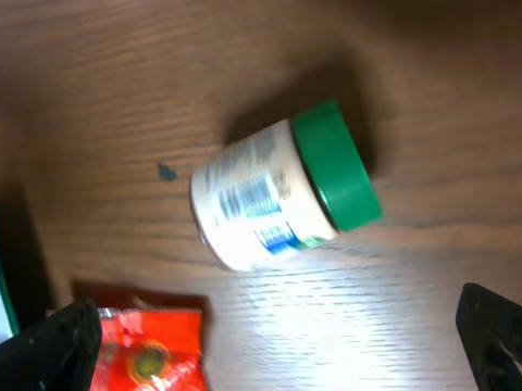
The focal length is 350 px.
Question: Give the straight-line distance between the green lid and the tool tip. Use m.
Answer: 0.083

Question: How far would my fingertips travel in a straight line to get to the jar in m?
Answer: 0.071

